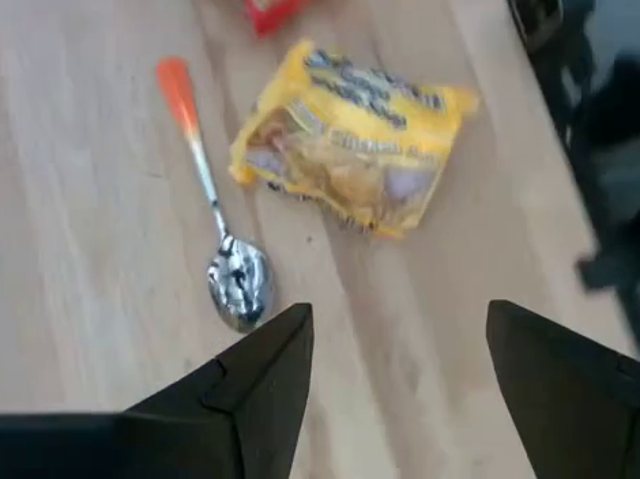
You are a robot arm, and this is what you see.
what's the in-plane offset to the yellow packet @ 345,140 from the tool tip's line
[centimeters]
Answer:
1.8 left; 2.0 up
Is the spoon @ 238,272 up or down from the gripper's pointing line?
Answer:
down
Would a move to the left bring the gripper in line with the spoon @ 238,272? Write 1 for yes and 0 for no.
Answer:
1
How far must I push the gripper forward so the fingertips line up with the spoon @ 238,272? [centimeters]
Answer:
15.3
